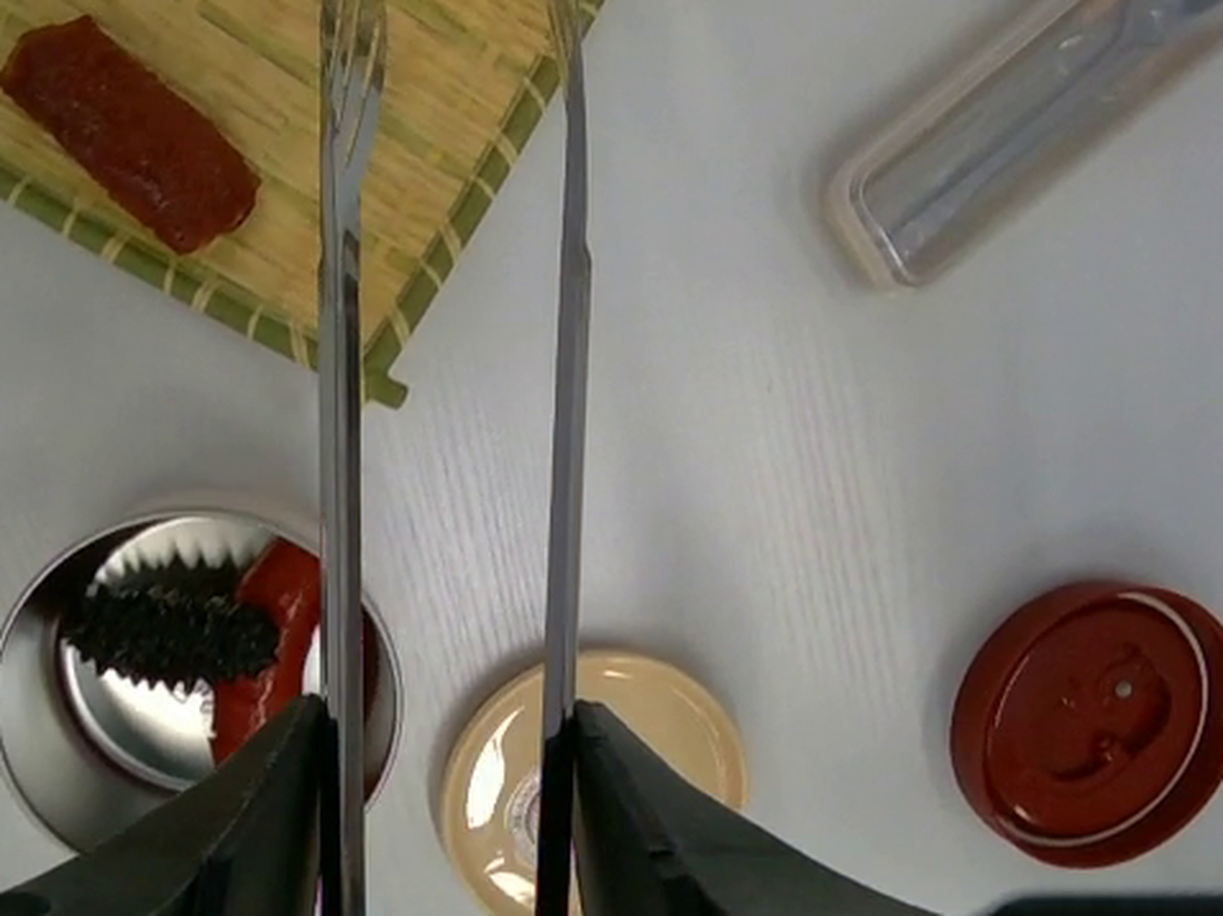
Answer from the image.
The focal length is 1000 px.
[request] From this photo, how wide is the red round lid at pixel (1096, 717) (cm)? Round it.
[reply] approx. 12 cm
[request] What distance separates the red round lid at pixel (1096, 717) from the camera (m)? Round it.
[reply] approx. 0.40 m
